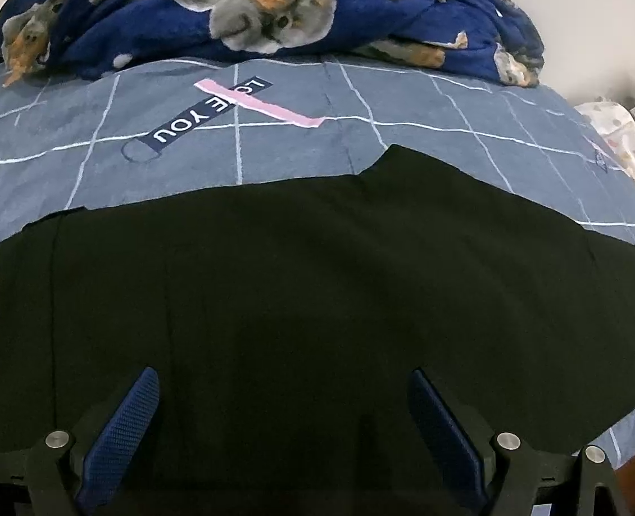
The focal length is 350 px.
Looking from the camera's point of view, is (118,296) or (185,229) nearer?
(118,296)

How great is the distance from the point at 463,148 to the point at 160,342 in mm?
311

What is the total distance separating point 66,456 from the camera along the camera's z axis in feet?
0.175

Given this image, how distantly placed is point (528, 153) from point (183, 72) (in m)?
0.392

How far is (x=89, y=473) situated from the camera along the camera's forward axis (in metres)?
0.052

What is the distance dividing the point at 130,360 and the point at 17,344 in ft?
0.205

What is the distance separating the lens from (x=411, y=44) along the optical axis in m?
0.364

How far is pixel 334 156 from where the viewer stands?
0.258 metres

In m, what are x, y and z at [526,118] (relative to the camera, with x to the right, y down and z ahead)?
(0.304, -0.200, 0.402)

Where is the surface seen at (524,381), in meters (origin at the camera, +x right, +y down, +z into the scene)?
(0.121, 0.069, 0.163)

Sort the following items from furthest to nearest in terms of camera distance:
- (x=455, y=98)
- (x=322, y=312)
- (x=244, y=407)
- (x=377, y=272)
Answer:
(x=455, y=98) → (x=377, y=272) → (x=322, y=312) → (x=244, y=407)

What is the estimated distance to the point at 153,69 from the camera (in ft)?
0.933

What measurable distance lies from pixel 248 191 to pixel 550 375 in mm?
215

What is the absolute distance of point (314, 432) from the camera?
4.95 inches

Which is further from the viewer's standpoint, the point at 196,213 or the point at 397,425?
the point at 196,213

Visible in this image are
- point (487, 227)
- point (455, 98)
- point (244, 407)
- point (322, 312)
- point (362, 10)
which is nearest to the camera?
point (244, 407)

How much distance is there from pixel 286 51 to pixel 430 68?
20.0cm

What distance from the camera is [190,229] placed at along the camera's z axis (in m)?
0.166

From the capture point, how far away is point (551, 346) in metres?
0.182

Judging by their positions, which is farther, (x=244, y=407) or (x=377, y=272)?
(x=377, y=272)

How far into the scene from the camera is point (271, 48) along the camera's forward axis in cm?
32.6

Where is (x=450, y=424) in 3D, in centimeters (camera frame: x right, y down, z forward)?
(3.7, 4.3, 7.9)
